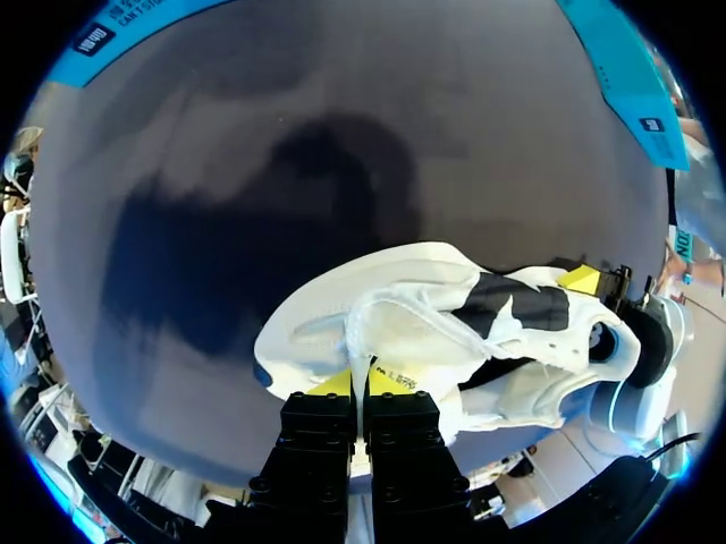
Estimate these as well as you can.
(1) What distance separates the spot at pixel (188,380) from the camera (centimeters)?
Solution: about 17.2 centimeters
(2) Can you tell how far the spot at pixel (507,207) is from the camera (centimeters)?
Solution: about 16.2 centimeters
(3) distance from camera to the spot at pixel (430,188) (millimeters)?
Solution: about 153 millimeters
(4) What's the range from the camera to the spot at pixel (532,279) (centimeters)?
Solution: about 16.4 centimeters
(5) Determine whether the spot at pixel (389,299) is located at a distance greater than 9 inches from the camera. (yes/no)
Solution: no
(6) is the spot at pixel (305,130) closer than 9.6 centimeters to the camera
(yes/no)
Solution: no
